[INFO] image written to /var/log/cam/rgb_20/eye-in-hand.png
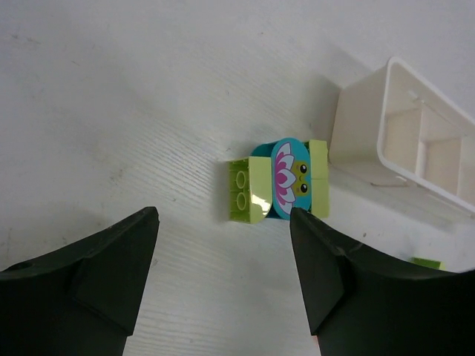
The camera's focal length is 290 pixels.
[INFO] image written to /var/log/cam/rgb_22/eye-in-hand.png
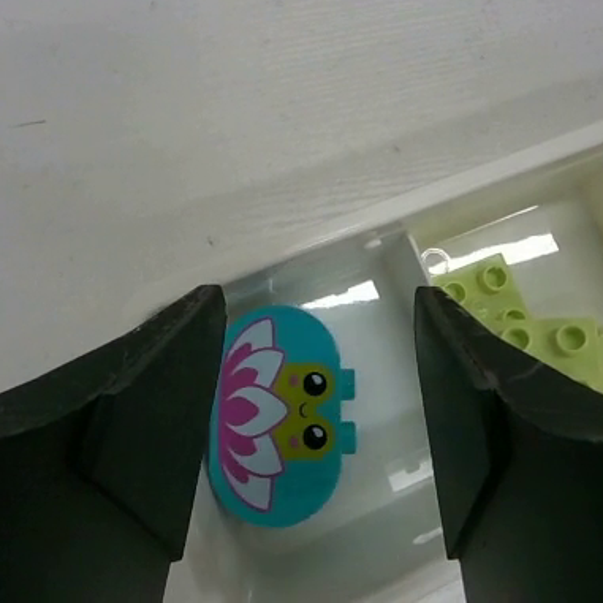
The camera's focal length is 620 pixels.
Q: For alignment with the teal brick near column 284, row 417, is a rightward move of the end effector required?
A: no
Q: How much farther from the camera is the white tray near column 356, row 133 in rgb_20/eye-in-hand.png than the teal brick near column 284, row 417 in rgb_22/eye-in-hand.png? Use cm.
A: 6.7
